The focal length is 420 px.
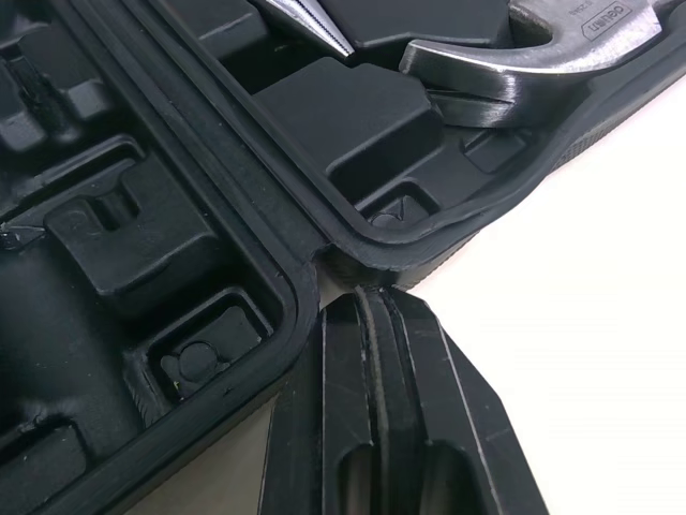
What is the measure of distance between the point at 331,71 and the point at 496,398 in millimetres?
92

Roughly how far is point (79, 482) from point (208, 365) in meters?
0.034

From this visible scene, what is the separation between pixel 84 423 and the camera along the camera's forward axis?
91mm

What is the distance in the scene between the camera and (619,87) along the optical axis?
0.114m

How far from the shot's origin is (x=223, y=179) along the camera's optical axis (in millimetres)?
95

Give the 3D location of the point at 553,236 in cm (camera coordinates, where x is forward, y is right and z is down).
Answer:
(12.3, 6.2, -0.7)

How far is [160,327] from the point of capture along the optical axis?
101 millimetres

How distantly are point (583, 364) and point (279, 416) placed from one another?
86 millimetres

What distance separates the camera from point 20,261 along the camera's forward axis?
0.352 ft

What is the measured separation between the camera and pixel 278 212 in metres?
0.092

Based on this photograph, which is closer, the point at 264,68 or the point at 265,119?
the point at 265,119

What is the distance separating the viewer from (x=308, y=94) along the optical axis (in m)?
0.111

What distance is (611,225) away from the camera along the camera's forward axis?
0.412ft

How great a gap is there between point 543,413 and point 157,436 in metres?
0.088

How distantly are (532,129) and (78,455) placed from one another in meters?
0.144

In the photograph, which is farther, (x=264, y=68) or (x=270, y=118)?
(x=264, y=68)

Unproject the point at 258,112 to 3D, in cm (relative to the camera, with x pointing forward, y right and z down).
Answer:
(10.0, -2.0, -3.5)

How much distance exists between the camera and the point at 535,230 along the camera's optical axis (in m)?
0.124

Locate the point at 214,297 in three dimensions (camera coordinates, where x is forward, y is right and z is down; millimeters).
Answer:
(103, -32, 9)

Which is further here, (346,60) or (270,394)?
(346,60)

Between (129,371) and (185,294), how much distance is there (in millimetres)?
22
